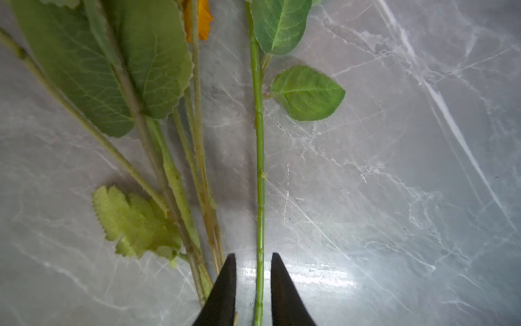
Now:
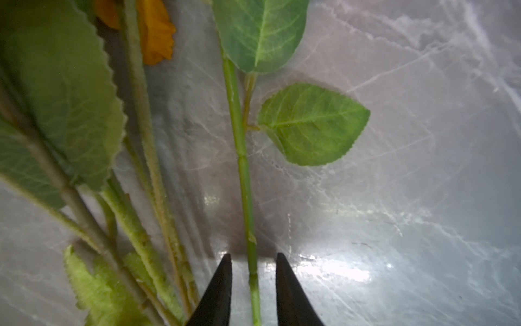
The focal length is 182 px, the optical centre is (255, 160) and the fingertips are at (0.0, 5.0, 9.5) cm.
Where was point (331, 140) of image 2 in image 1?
[320, 105]
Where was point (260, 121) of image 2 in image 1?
[273, 89]
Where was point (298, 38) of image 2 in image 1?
[301, 34]
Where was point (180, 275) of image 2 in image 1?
[202, 209]
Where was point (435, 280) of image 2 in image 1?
[388, 216]
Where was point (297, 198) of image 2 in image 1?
[294, 152]
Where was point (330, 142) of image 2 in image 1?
[320, 106]
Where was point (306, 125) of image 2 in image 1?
[304, 93]
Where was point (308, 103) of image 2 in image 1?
[306, 78]
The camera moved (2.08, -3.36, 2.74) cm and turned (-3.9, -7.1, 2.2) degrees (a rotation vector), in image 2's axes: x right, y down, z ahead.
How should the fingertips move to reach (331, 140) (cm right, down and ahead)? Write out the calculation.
In image 1: (320, 105)
Lens distortion: small
Without the rotation = (320, 105) rotated by (3.9, 7.1, -2.2) degrees = (346, 85)
Shift in y = 85 - 140 = -55 px
Pixels from centre = 85 - 160 = -75 px
Depth = (focal length * move down - pixels from centre * move ahead) / shift = (182 * (-3.36) - (-75) * 2.74) / (-55) = (-611.52 - (-205.5)) / (-55) = -406.02 / (-55) = 7.4 cm
Right of the camera = (x - centre x) * depth / focal length = (331 - 255) * 7.4 / 182 = 3.1 cm
Down from the camera = (y - centre y) * depth / focal length = (140 - 160) * 7.4 / 182 = -0.8 cm
Offset = (right, down, depth) - fingertips = (3.1, -0.8, 7.4) - (0.0, 5.0, 9.5) = (3.1, -5.8, -2.1) cm
Is that point where the fingertips would close? no
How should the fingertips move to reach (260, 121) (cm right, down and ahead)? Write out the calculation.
In image 1: (273, 89)
Lens distortion: small
Without the rotation = (273, 89) rotated by (3.9, 7.1, -2.2) degrees = (294, 72)
Shift in y = 72 - 121 = -49 px
Pixels from centre = 72 - 160 = -88 px
Depth = (focal length * move down - pixels from centre * move ahead) / shift = (182 * (-3.36) - (-88) * 2.74) / (-49) = (-611.52 - (-241.12)) / (-49) = -370.4 / (-49) = 7.6 cm
Right of the camera = (x - centre x) * depth / focal length = (260 - 255) * 7.6 / 182 = 0.2 cm
Down from the camera = (y - centre y) * depth / focal length = (121 - 160) * 7.6 / 182 = -1.6 cm
Offset = (right, down, depth) - fingertips = (0.2, -1.6, 7.6) - (0.0, 5.0, 9.5) = (0.2, -6.6, -1.9) cm
Is that point where the fingertips would close? no
